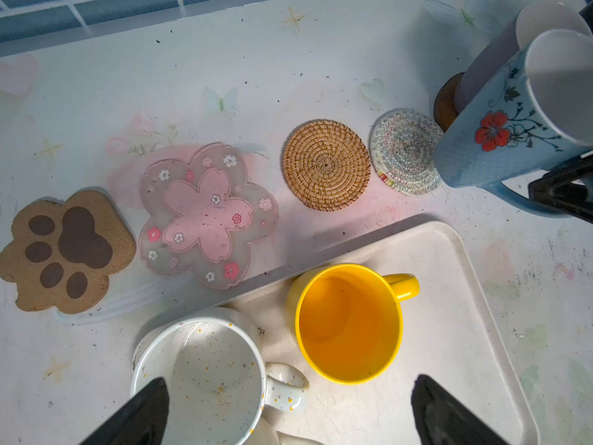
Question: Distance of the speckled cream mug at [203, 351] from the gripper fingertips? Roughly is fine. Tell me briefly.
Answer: 19 centimetres from the fingertips.

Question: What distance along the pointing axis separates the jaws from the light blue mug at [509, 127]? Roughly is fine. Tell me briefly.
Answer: 12 centimetres along the approach axis.

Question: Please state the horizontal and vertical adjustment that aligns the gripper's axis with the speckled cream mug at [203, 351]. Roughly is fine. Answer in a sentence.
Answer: It's 9 centimetres left and 13 centimetres down.

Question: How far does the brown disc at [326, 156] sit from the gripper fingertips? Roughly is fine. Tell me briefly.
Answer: 25 centimetres away.

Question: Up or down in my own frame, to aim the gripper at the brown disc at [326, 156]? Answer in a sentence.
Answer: It's up in the gripper's frame.

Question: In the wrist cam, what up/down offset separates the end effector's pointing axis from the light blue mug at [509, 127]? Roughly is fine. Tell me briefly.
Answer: Roughly 7 centimetres up.

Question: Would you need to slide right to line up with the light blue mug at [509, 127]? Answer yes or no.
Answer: yes

